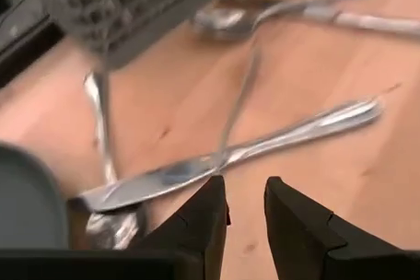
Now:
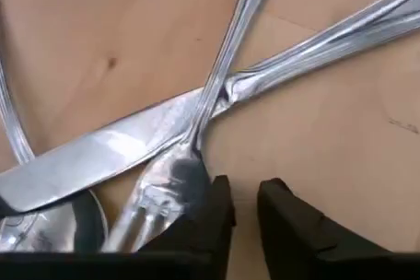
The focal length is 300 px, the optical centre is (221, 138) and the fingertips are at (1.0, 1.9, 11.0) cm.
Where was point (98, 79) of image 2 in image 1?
[156, 140]
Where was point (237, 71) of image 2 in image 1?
[232, 146]
